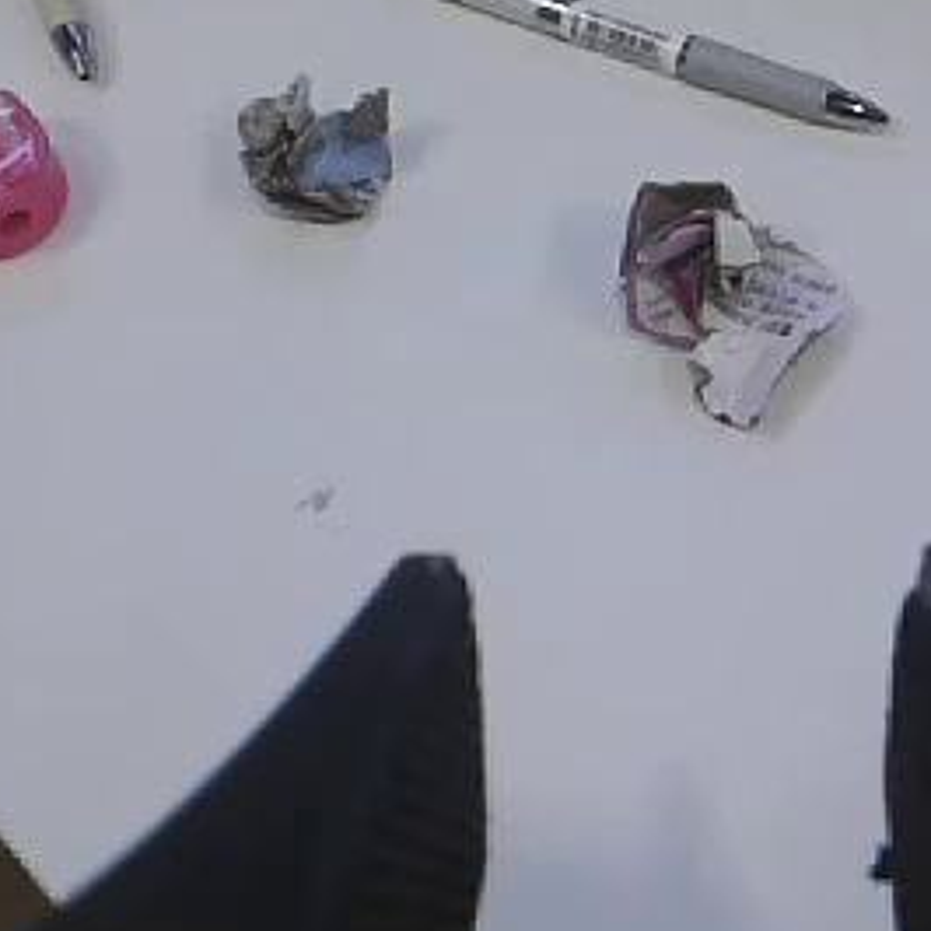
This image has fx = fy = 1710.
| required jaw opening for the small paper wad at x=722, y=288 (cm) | 3.4 |
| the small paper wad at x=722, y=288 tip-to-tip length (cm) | 4.9 |
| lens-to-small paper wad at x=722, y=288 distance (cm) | 38.9 |
